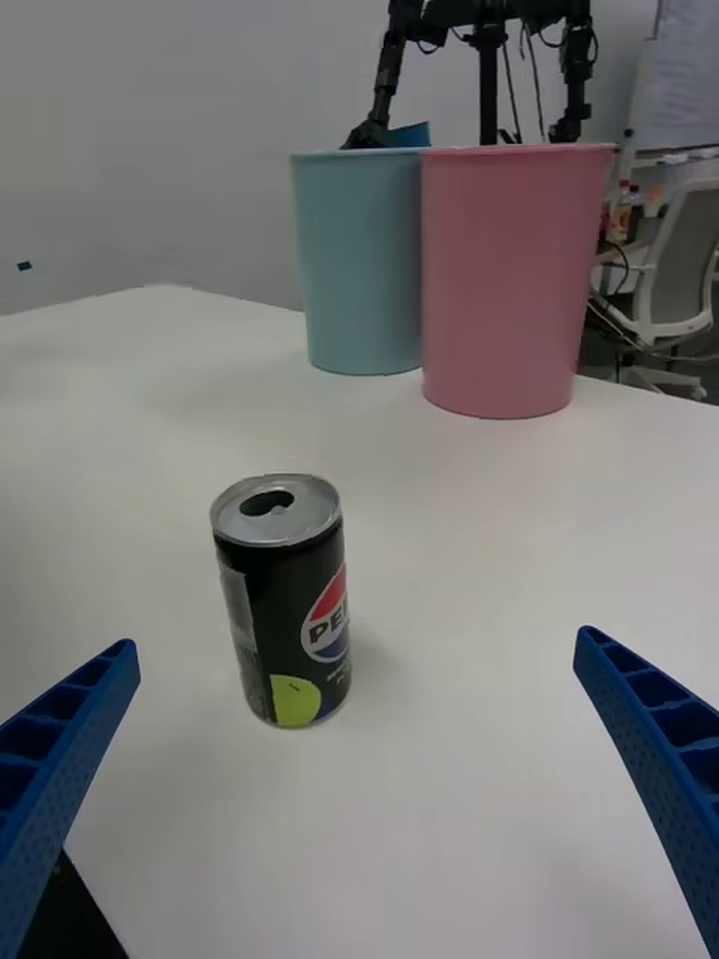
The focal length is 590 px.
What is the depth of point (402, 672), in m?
0.290
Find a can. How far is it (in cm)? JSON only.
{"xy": [282, 597], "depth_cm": 22.5}
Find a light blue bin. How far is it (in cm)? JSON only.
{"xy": [360, 256], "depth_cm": 59.3}
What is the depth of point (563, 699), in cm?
27.1
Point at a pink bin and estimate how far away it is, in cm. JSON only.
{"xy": [504, 276], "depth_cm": 47.9}
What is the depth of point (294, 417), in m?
0.568
